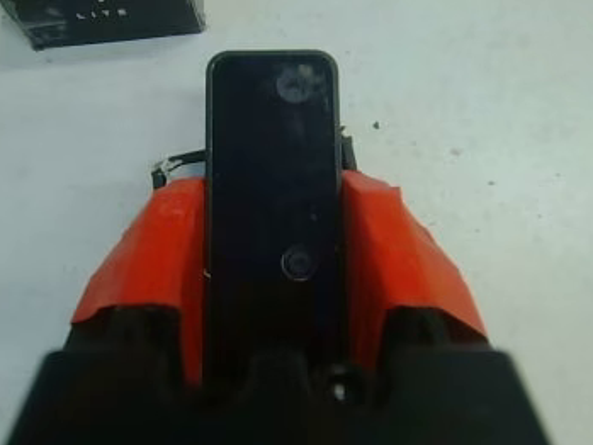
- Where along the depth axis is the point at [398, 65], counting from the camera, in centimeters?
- ~15.1 centimeters
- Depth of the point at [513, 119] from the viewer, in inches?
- ~5.7 inches
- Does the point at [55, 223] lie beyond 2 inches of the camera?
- yep
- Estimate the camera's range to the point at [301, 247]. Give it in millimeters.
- ~109 millimeters
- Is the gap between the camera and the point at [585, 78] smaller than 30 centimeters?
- yep
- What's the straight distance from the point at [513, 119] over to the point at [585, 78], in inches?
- ~0.9 inches
